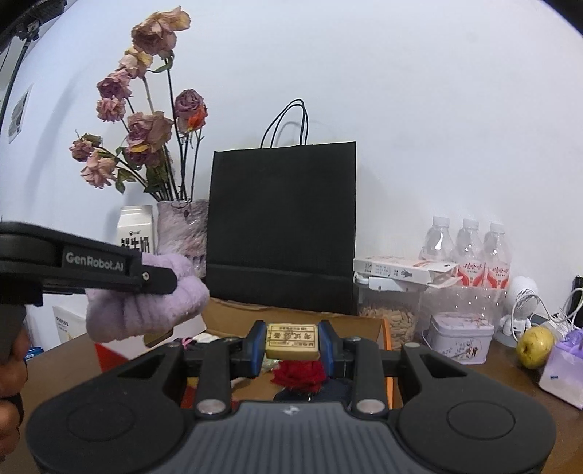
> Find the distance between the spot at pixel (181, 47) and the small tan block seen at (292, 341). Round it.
About 80 cm apart.
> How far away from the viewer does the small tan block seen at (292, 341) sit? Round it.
Somewhere near 12 cm.
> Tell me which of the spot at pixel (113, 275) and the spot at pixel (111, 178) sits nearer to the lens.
The spot at pixel (113, 275) is closer to the camera.
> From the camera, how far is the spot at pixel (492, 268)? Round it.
I'd say 39 cm.
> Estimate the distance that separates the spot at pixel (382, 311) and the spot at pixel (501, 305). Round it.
I get 25 cm.
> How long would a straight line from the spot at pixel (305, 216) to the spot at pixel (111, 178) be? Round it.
Around 37 cm.
